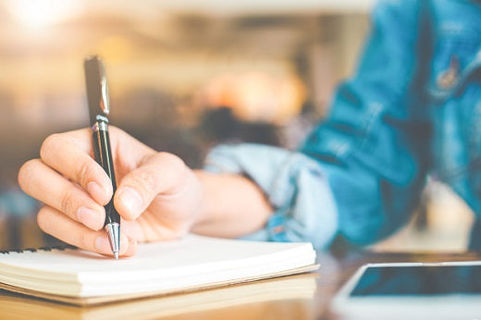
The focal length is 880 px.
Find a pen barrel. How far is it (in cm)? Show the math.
Location: (105, 165)
Edge pixels: (99, 121), (114, 222)
Size in pixels = √((114 − 99)² + (222 − 121)²) = 102 px
Physical size ≈ 6.6 cm
Depth = focal length × physical size / size in pixels = 880 × 6.6 / 102 = 56.9 cm
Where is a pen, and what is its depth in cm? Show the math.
Location: (103, 140)
Edge pixels: (92, 56), (117, 258)
Size in pixels = √((117 − 92)² + (258 − 56)²) = 204 px
Physical size ≈ 13.4 cm
Depth = focal length × physical size / size in pixels = 880 × 13.4 / 204 = 57.8 cm
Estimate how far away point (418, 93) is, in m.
0.855
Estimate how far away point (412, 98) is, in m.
0.854
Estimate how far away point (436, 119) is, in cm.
82.1
